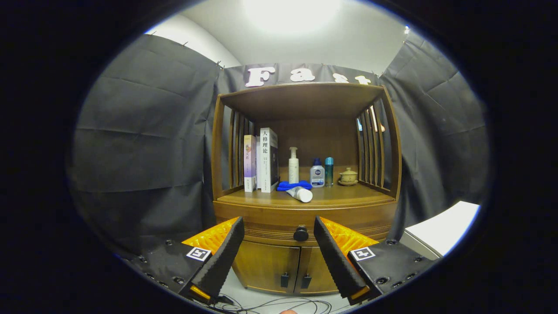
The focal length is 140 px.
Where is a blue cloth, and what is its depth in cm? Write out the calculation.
Position in the image: (284, 186)
Opposite edges: (277, 186), (310, 184)
Size in the image = sqrt((310 - 277)^2 + (186 - 184)^2) = 33 px
Real size: about 12.7 cm
Depth = focal length * real size / size in the image = 140 * 12.7 / 33 = 53.9 cm
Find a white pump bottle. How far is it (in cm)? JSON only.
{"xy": [293, 160], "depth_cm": 58.5}
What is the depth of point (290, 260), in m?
0.332
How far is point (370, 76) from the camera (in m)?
1.191
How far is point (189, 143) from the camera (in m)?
0.806
